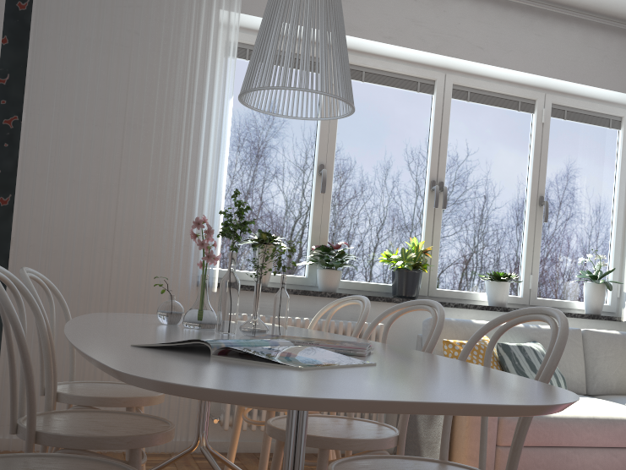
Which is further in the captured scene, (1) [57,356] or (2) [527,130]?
(2) [527,130]

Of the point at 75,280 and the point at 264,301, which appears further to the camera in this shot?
the point at 264,301

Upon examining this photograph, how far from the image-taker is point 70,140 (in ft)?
13.0

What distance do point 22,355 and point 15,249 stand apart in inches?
86.1

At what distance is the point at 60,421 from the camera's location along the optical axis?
2.01 meters

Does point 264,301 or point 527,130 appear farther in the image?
point 527,130

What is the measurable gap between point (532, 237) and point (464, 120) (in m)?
0.92

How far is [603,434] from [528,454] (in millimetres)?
426

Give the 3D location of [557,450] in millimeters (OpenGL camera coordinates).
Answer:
(1161, -1022, -3457)

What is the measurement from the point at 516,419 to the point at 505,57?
2.43 m

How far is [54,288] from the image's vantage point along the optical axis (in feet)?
9.20

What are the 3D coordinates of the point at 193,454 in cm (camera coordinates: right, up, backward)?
(-64, -118, -401)

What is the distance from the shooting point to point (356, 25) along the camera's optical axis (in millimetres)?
4504

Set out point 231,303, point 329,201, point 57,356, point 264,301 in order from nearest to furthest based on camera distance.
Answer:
point 231,303 → point 57,356 → point 264,301 → point 329,201

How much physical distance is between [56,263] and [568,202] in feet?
11.1

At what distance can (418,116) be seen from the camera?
4870 mm

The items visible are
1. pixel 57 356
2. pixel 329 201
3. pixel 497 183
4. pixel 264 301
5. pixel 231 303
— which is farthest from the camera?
pixel 497 183

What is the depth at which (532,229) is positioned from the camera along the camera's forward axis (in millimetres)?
5030

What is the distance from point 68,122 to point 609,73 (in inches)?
136

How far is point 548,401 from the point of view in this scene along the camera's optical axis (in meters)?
1.07

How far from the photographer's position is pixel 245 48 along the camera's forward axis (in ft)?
14.9

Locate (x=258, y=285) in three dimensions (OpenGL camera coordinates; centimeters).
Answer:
(-15, -14, -212)

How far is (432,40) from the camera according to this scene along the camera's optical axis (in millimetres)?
4640
